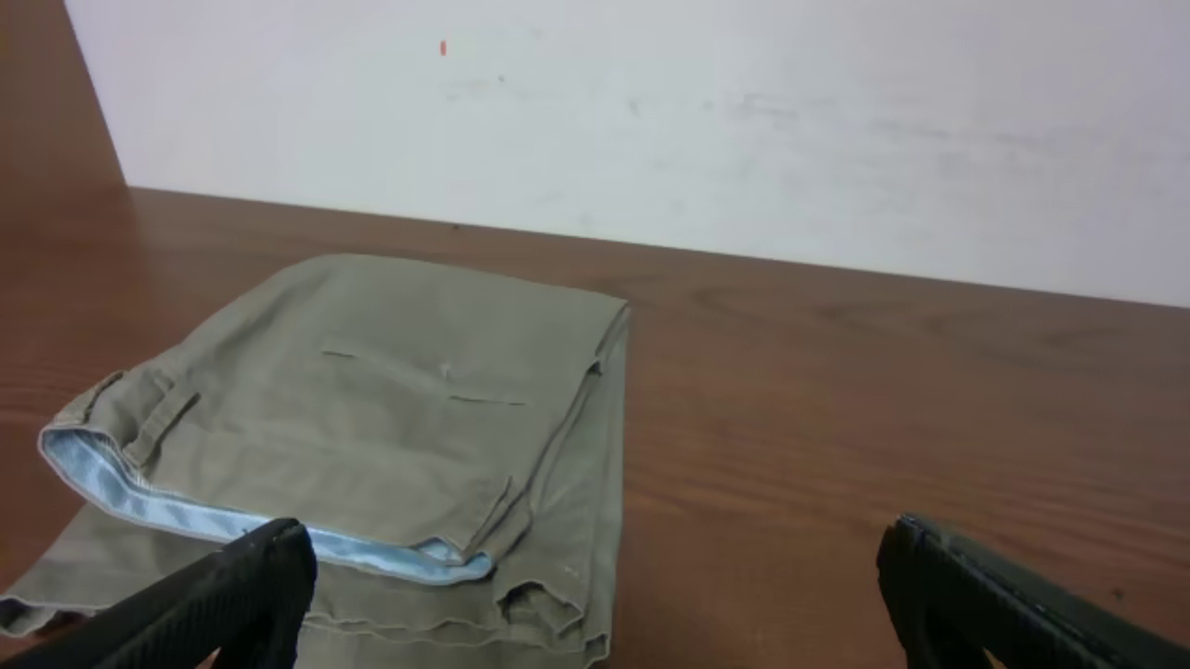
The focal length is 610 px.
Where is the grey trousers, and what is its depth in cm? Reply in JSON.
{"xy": [385, 406], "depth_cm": 32.9}
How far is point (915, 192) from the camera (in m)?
0.57
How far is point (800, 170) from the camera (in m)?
0.57
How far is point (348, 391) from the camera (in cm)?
33.3
